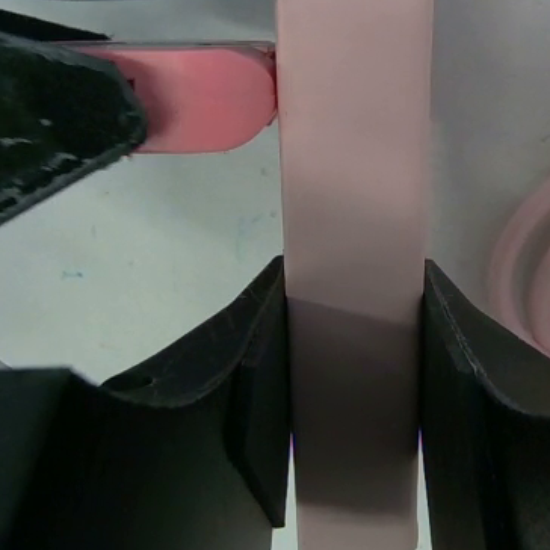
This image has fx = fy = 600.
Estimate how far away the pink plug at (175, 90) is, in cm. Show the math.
Physical size ≈ 1.7 cm
Edge pixels: (174, 153), (176, 47)
Apparent size = sqrt((176 - 174)^2 + (153 - 47)^2) = 106 px
Distance from the camera = focal length * physical size / apparent size = 600 * 1.7 / 106 = 9.6 cm
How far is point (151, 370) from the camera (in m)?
0.08
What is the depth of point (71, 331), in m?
0.29
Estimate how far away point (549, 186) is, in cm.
17.0
